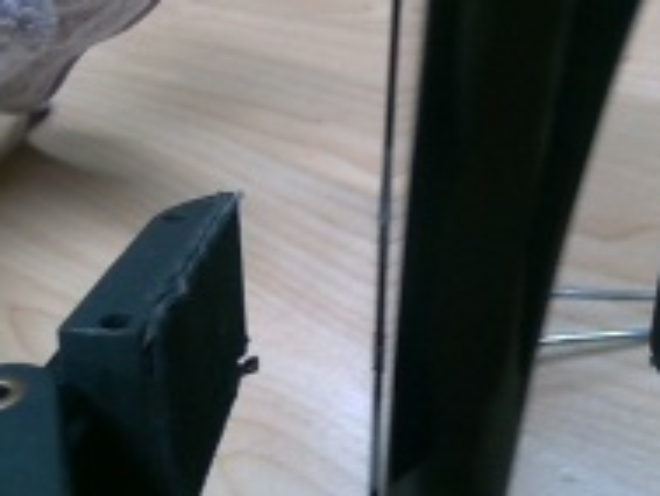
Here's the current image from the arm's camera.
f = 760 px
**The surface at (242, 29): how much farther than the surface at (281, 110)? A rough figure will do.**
Something like 0.07 m.

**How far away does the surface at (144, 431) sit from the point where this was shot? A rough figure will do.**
I'd say 0.07 m.

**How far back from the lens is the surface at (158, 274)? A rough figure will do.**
It's 0.08 m away.

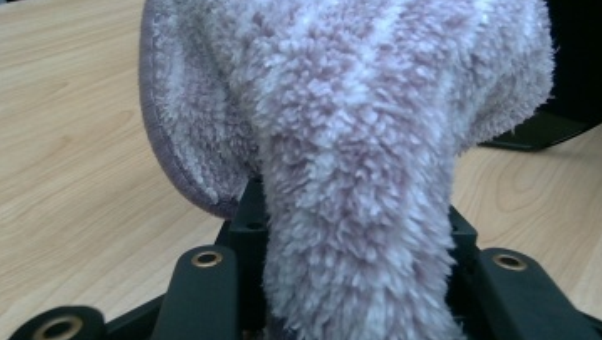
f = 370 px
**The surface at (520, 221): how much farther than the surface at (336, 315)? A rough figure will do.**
Something like 0.14 m.

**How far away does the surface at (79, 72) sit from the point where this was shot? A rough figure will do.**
I'd say 0.28 m.

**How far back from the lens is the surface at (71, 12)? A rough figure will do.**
It's 0.35 m away.

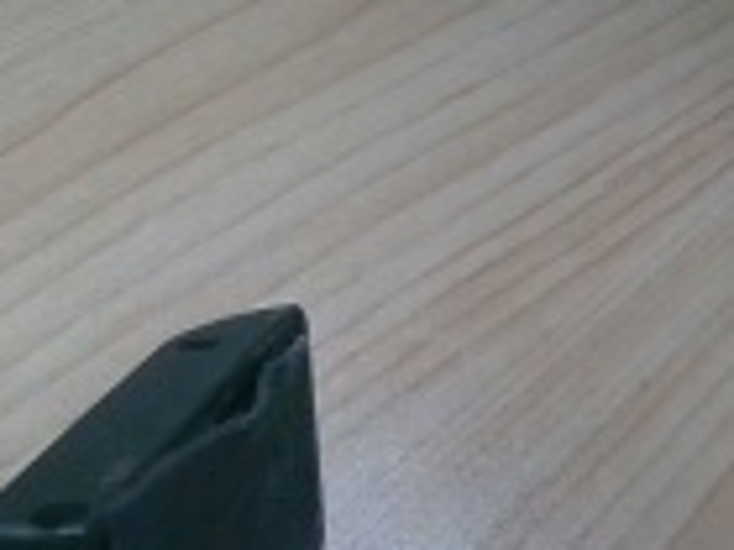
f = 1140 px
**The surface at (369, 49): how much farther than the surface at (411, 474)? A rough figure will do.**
Something like 0.05 m.

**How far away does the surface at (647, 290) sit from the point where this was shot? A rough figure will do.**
I'd say 0.15 m.

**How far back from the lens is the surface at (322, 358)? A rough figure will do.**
It's 0.15 m away.

